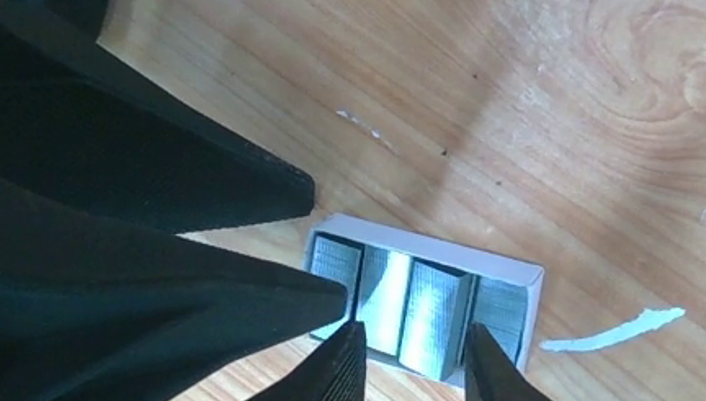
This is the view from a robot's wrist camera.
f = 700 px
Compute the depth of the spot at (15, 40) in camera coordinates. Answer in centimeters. 12.3
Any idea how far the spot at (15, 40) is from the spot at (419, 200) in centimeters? 8.9
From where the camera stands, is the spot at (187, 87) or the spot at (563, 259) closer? spot at (563, 259)
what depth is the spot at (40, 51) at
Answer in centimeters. 12.6
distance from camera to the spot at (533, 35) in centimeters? 15.0
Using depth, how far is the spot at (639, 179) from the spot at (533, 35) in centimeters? 3.8
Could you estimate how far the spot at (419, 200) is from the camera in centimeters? 17.1
